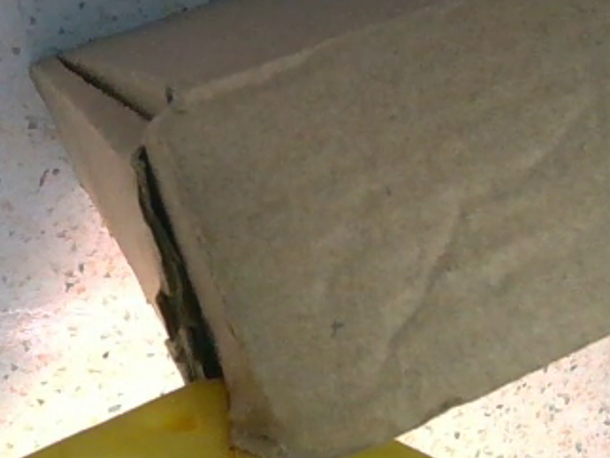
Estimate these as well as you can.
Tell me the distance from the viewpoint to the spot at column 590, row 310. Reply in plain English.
From where the picture was taken, the spot at column 590, row 310 is about 3.6 inches away.
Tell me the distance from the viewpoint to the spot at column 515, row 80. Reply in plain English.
From where the picture was taken, the spot at column 515, row 80 is about 3.8 inches away.
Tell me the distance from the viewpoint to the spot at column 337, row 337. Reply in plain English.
From where the picture was taken, the spot at column 337, row 337 is about 3.2 inches away.
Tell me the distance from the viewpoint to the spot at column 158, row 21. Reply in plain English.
From where the picture was taken, the spot at column 158, row 21 is about 7.8 inches away.
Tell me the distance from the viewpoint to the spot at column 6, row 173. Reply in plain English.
From where the picture was taken, the spot at column 6, row 173 is about 8.0 inches away.
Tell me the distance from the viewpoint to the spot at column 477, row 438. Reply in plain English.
From where the picture was taken, the spot at column 477, row 438 is about 12.7 inches away.
